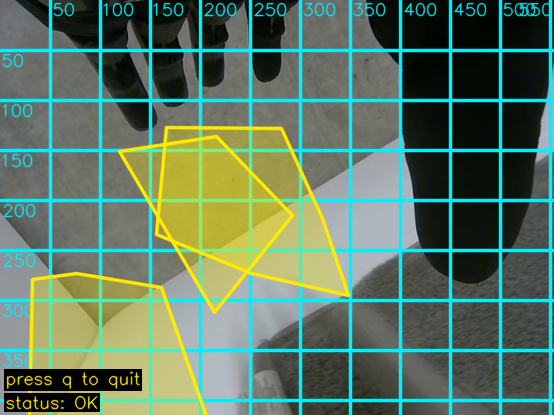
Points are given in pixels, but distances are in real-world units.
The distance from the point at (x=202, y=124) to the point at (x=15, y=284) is 15 inches.
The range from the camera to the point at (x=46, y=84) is 22 inches.
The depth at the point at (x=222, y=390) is 13 inches.
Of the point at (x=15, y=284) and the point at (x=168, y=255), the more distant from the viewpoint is the point at (x=168, y=255).
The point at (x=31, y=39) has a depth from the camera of 21 inches.
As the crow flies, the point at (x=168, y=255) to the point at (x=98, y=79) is 13 inches.
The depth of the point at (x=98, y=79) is 22 inches.
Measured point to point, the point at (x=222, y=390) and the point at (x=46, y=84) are 21 inches apart.
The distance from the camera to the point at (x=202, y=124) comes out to 24 inches.
